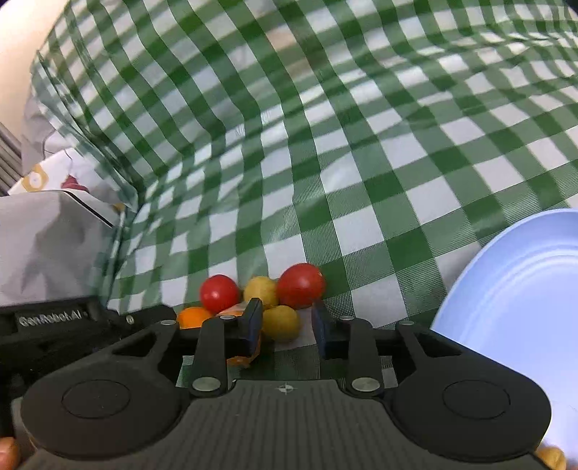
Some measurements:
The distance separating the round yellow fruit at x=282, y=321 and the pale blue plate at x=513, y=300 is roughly 6 in.
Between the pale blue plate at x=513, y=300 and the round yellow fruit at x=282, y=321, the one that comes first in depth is the pale blue plate.
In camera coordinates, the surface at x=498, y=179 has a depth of 6 in.
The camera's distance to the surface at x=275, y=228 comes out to 9 in.
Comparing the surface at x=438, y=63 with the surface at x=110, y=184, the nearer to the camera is the surface at x=438, y=63.
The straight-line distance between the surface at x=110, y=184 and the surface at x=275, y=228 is 13 in.
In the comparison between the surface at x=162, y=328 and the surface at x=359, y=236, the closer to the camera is the surface at x=162, y=328.
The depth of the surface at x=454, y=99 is 8 in.
